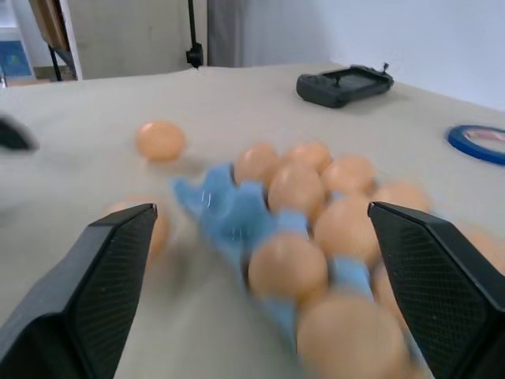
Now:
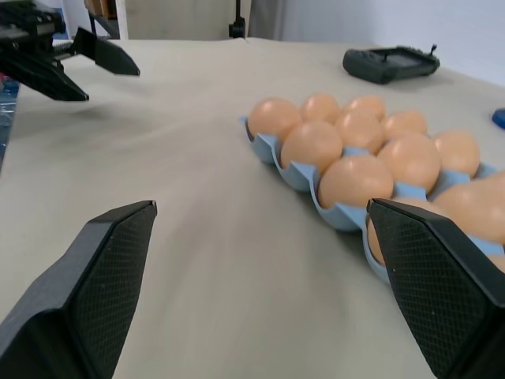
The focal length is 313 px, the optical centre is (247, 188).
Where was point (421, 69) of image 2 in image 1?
[376, 88]
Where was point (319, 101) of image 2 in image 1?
[257, 152]
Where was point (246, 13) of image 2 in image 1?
[202, 38]
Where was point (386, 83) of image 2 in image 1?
[341, 106]
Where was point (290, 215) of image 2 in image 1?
[224, 298]
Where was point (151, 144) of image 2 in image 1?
[72, 218]
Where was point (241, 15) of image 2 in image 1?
[198, 41]
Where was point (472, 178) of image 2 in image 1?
hidden
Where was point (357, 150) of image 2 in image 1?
[293, 215]
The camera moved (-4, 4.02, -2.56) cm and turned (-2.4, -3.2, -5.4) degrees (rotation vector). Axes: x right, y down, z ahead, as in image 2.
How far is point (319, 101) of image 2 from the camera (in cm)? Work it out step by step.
Match in image 1: (257, 152)
Lens distortion: small
Without the rotation = (257, 152) rotated by (2.4, 3.2, 5.4) degrees = (279, 140)
Parallax in x = 279 - 319 = -40 px
Pixels from centre = 279 - 247 = 32 px
Depth = (focal length * move right - pixels from centre * move ahead) / parallax = (313 * (-4) - 32 * (-2.56)) / (-40) = (-1252 - (-81.92)) / (-40) = -1170.08 / (-40) = 29.3 cm
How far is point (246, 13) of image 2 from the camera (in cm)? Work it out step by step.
Match in image 1: (202, 38)
Lens distortion: small
Without the rotation = (202, 38) rotated by (2.4, 3.2, 5.4) degrees = (234, 20)
Parallax in x = 234 - 246 = -12 px
Pixels from centre = 234 - 247 = -13 px
Depth = (focal length * move right - pixels from centre * move ahead) / parallax = (313 * (-4) - (-13) * (-2.56)) / (-12) = (-1252 - 33.28) / (-12) = -1285.28 / (-12) = 107.1 cm
